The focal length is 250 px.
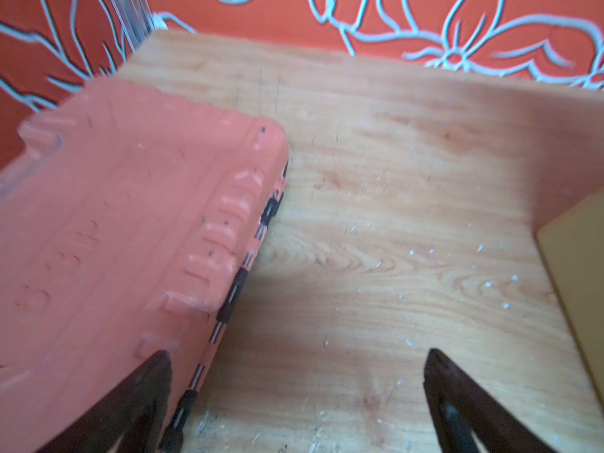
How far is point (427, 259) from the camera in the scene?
0.221m

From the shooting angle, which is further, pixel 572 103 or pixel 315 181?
pixel 572 103

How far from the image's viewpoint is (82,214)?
15.5 centimetres

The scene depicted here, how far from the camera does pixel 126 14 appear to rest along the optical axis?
37.7cm

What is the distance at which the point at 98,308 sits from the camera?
0.423 ft

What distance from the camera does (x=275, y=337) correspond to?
0.182 metres

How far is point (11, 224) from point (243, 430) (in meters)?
0.181

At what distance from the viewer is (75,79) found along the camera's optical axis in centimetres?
31.8

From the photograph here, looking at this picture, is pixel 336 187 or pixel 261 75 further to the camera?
pixel 261 75

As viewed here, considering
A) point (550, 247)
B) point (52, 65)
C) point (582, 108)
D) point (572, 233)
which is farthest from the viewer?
point (582, 108)

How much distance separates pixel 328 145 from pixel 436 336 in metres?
0.196

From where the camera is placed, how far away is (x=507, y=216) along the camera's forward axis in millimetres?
250

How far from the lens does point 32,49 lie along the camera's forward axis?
0.266 meters

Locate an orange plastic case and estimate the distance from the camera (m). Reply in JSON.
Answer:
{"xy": [87, 236], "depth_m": 0.148}

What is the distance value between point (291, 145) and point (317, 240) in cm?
11.2

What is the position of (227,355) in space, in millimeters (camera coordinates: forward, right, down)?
(174, -51, 82)

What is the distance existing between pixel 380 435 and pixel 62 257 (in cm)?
21.1

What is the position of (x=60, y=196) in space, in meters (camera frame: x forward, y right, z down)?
(0.160, -0.156, -0.018)
